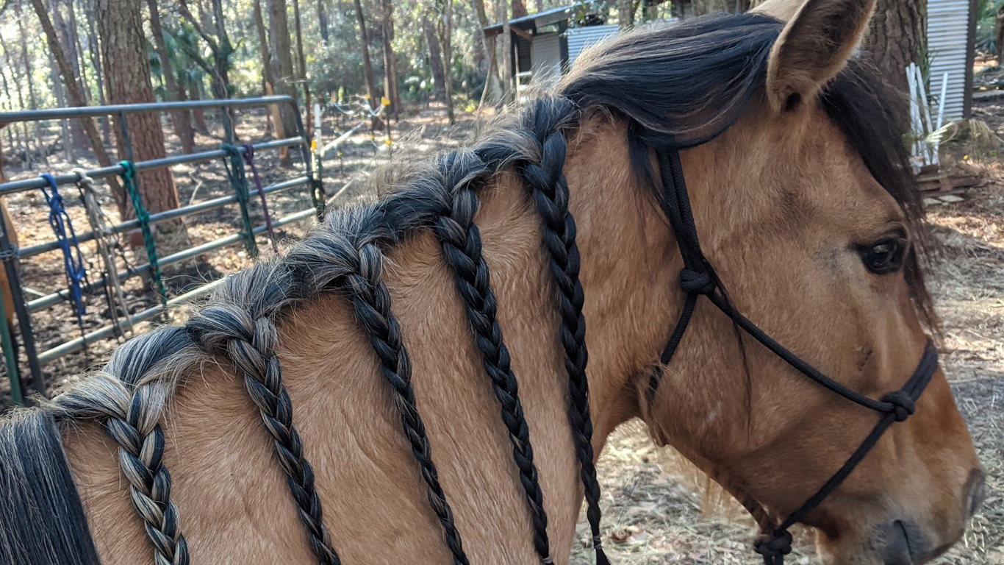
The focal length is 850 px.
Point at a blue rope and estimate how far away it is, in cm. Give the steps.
Position in the image: (66, 246)
Opposite edges: (48, 173), (82, 328)
Size in pixels = √((82 - 48)² + (328 - 173)²) = 159 px
Physical size ≈ 59.0 cm
Distance from the camera = focal length × physical size / size in pixels = 850 × 59.0 / 159 = 315.4 cm
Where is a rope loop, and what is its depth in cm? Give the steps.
Position in the image: (104, 246)
Opposite edges: (82, 170), (131, 329)
Size in pixels = √((131 - 82)² + (329 - 170)²) = 166 px
Physical size ≈ 64.3 cm
Distance from the camera = focal length × physical size / size in pixels = 850 × 64.3 / 166 = 329.2 cm
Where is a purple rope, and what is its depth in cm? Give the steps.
Position in the image: (260, 194)
Opposite edges: (246, 143), (277, 252)
Size in pixels = √((277 - 246)² + (252 - 143)²) = 113 px
Physical size ≈ 59.6 cm
Distance from the camera = focal length × physical size / size in pixels = 850 × 59.6 / 113 = 448.3 cm
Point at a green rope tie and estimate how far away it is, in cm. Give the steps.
Position in the image: (145, 227)
Opposite edges: (125, 161), (167, 307)
Size in pixels = √((167 - 125)² + (307 - 161)²) = 152 px
Physical size ≈ 66.0 cm
Distance from the camera = focal length × physical size / size in pixels = 850 × 66.0 / 152 = 369.1 cm
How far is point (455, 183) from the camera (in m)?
1.507
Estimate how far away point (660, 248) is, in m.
1.554
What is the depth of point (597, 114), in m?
1.571
